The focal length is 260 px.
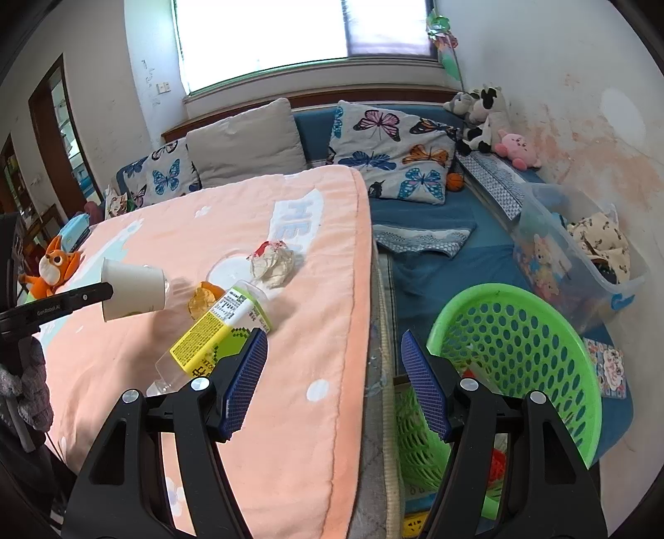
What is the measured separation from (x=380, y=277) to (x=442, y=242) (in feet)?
1.777

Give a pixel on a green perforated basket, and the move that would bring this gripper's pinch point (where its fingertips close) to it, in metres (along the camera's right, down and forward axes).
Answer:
[514,365], offset (0.271, 0.112, 0.166)

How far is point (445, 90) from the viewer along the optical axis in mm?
1188

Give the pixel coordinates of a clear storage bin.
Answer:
[580, 265]

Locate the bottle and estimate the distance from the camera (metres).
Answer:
(215,332), 0.211 metres

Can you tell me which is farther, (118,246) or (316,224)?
(118,246)

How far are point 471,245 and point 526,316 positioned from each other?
1.850ft

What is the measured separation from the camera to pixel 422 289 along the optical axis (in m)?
0.666

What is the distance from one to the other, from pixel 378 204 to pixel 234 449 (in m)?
0.980

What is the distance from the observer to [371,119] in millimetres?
1018

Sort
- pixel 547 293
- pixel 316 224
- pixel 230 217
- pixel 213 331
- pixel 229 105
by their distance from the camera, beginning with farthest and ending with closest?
1. pixel 229 105
2. pixel 547 293
3. pixel 230 217
4. pixel 316 224
5. pixel 213 331

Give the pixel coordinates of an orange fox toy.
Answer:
(54,265)

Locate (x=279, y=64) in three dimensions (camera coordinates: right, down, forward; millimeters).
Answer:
(-427, -1576, 1484)

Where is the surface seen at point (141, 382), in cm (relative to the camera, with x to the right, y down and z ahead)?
(-23.6, 14.1, 22.2)

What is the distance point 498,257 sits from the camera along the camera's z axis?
0.712m

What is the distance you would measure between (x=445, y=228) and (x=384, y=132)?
533 mm

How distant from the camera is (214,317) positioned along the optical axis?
0.224 metres

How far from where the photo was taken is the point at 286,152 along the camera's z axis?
1.107 meters

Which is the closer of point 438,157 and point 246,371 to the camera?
point 246,371

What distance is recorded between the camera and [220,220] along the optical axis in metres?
0.464

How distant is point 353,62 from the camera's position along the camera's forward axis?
1.413m
